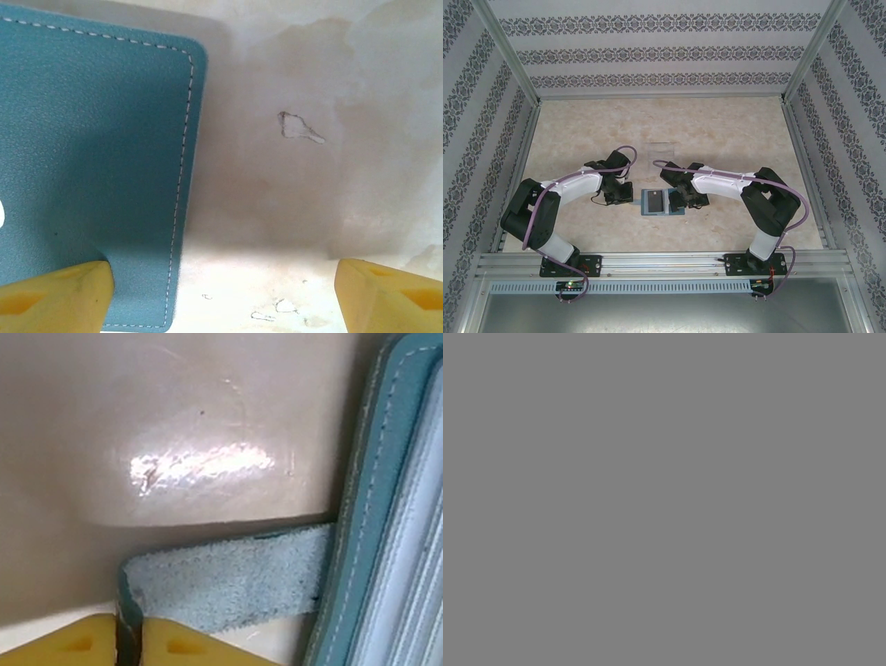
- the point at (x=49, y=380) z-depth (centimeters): 7.8
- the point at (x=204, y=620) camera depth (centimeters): 11.5
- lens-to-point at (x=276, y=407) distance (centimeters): 9.9
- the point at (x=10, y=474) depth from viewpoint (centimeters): 8.3
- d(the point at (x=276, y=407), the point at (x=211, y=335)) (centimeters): 2.0
